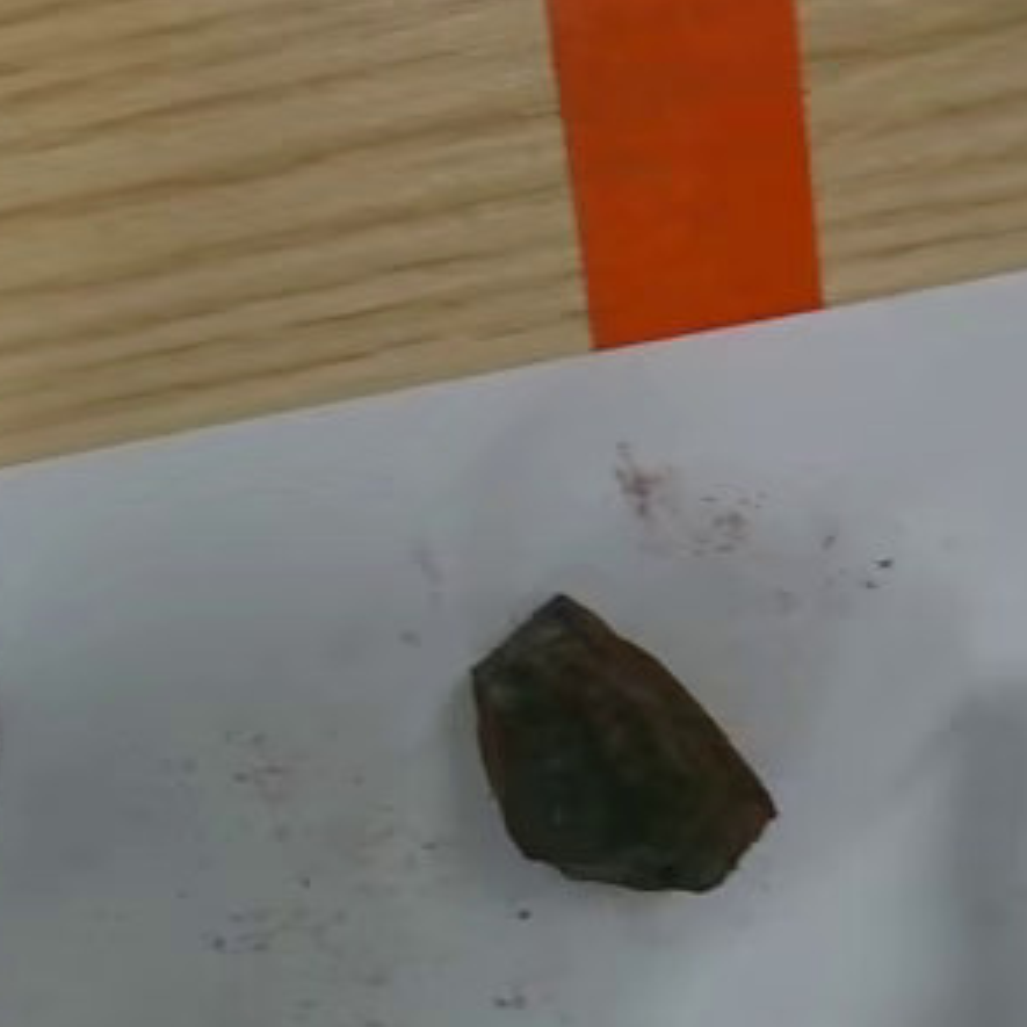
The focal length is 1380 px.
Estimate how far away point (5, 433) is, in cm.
11.5
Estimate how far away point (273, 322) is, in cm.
11.3
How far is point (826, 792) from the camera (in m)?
0.126
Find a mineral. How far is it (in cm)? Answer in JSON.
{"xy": [610, 753], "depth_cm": 10.8}
